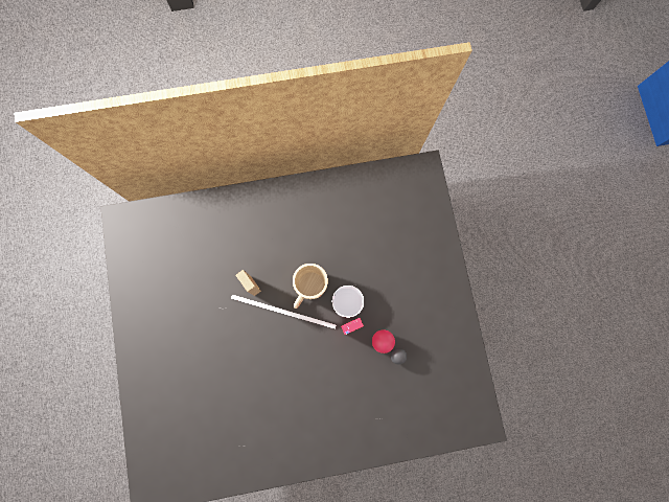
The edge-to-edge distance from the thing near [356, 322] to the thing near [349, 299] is 10 mm.
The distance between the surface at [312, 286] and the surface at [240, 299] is 184 mm.
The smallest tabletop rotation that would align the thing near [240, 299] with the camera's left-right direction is 16 degrees.
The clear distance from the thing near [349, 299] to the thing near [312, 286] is 23 mm.
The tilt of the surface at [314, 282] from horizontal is 0 degrees.
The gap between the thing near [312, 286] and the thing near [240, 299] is 26 mm.
